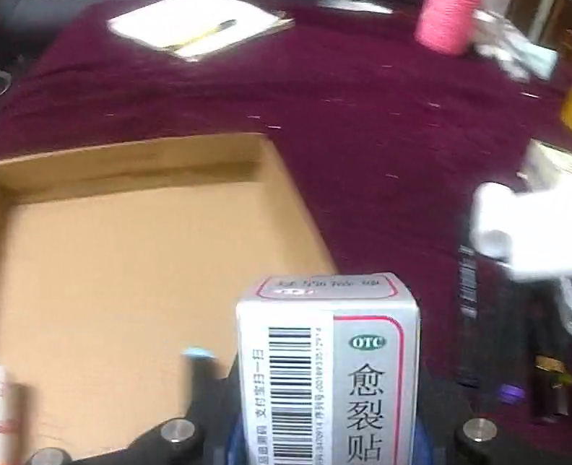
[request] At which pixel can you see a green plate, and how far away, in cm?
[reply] I'd need a view that shows the green plate, and this one doesn't.
[request] Point <274, 93> or the grey-white medicine box: which one is farther away from the camera? Tell me briefly.
[reply] Point <274, 93> is further.
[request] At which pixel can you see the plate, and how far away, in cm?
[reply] I don't see any plate in this image.
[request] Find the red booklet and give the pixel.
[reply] I can't tell, because I don't see any red booklet.
[request] Depth estimate for the notepad, please. Tell me briefly.
[reply] I'd estimate 53.8 cm.
